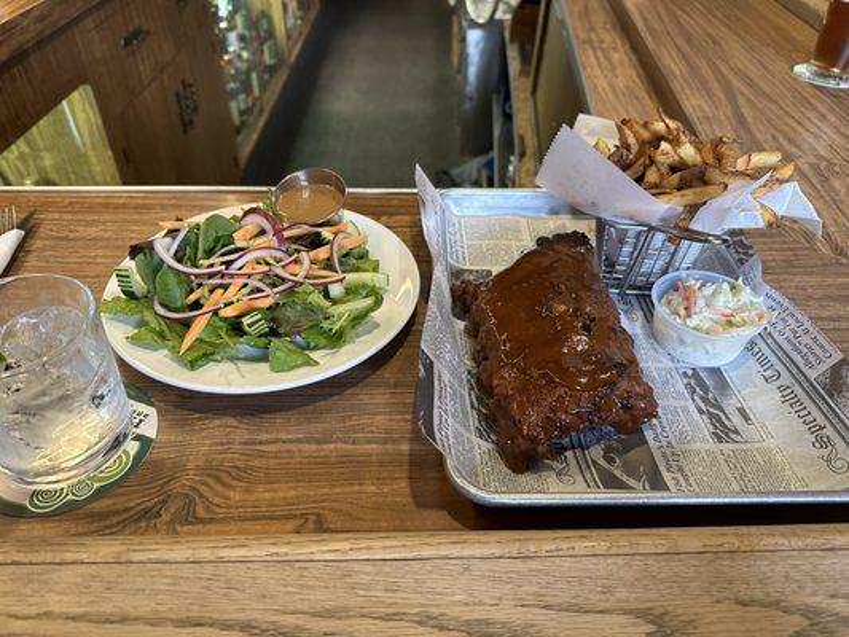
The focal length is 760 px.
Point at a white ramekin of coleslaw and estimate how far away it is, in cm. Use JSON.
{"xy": [706, 317], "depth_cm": 54.9}
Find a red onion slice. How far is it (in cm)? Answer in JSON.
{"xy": [177, 265], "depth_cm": 55.0}
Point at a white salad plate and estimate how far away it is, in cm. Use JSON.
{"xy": [258, 368], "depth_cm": 50.9}
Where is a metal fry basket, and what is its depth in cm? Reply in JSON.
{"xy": [645, 252], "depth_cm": 59.3}
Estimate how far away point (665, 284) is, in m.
0.597
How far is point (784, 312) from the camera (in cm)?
56.1
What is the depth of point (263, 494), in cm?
45.5
